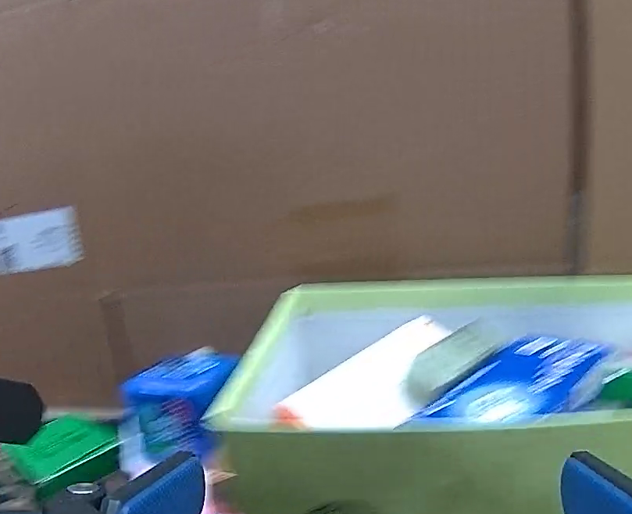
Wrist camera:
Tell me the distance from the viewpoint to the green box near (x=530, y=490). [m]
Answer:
0.196 metres
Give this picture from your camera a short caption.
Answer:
Open green box of items against cardboard
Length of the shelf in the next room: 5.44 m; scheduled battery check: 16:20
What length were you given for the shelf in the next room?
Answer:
5.44 m
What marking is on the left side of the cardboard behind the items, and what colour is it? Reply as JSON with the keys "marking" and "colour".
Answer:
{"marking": "label", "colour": "white"}
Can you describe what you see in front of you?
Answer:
An open light green box holding a few items, including a white one and a blue one, sits in front of brown cardboard, with blue and green packages to its left and parts of a gripper at the bottom edge.
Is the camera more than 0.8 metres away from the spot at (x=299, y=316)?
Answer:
No
